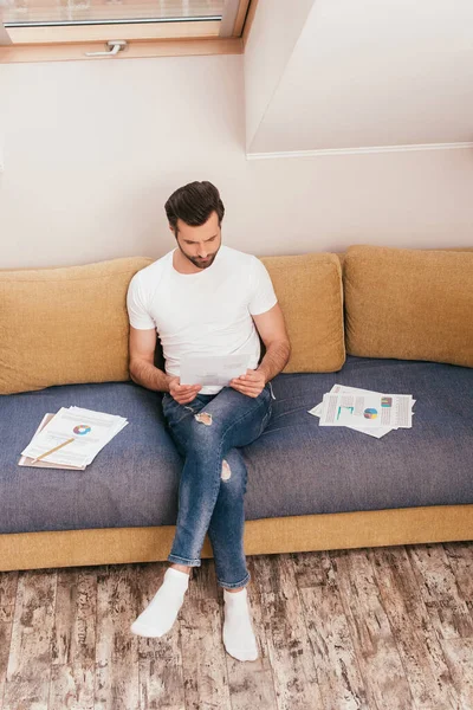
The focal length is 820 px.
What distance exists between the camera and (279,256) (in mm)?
3236

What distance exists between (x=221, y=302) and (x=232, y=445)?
0.50 metres

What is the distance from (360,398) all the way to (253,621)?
0.83 metres

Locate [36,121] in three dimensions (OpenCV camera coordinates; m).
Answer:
(-0.75, -0.87, 3.08)

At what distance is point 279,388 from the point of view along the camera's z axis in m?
2.93

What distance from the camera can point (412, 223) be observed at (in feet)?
11.0

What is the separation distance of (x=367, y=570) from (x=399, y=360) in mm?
831

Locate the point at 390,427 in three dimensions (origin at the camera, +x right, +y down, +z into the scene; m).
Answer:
(0.49, 0.23, 2.60)

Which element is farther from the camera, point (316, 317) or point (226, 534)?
point (316, 317)

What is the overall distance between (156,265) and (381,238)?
107 centimetres

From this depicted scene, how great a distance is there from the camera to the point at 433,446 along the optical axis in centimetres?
252

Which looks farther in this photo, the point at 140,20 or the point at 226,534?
the point at 140,20

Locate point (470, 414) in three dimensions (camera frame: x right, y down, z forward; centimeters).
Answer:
(76, 19, 268)

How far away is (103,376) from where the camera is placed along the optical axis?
9.64 ft

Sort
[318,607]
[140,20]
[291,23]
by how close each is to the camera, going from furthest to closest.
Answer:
[140,20] → [318,607] → [291,23]

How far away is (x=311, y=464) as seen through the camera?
2.49 m

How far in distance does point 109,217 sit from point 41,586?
1.42 metres

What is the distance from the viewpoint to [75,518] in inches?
96.3

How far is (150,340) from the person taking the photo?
283 centimetres

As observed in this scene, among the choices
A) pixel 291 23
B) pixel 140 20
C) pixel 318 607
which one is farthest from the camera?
pixel 140 20

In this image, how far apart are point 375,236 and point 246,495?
1.39 metres

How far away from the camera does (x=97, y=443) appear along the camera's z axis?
2.56 metres

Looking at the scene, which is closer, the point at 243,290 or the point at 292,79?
the point at 292,79
